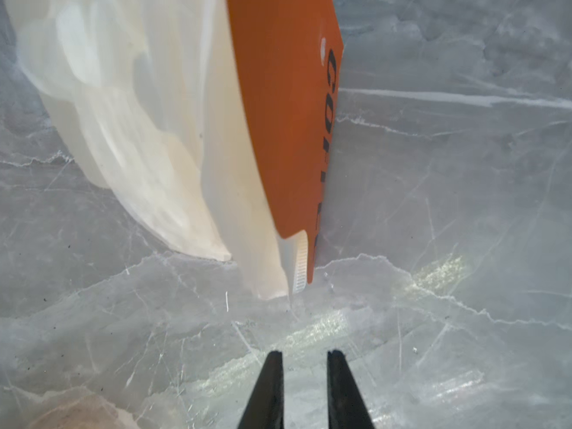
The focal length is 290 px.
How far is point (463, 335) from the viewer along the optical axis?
0.527ft

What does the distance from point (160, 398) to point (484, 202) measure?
9.12 inches

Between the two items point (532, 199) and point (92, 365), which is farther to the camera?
point (92, 365)

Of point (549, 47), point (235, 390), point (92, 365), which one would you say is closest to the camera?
point (549, 47)

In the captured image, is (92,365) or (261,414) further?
(92,365)

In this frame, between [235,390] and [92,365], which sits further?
[92,365]

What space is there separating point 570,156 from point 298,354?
7.28 inches

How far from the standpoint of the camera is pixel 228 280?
0.189m

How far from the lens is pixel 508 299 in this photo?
0.154 m

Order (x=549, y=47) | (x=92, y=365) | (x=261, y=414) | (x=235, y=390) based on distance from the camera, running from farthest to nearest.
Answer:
(x=92, y=365) → (x=235, y=390) → (x=549, y=47) → (x=261, y=414)

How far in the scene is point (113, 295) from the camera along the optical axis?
20.8cm

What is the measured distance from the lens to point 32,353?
0.225 meters

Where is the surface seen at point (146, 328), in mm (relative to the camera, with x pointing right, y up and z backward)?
(-91, -70, -204)

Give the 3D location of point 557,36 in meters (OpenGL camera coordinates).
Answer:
(0.147, 0.090, -0.140)

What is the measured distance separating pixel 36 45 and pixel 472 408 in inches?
9.25

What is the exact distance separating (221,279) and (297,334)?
5.7 cm

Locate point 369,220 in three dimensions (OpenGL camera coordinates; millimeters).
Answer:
(49, -3, -168)

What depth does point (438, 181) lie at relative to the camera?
6.22 inches

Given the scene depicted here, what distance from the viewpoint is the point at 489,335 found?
0.517ft

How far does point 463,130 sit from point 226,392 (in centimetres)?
20.6

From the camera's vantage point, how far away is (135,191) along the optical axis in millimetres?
96

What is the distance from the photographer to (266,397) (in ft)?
0.249

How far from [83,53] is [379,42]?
0.479ft
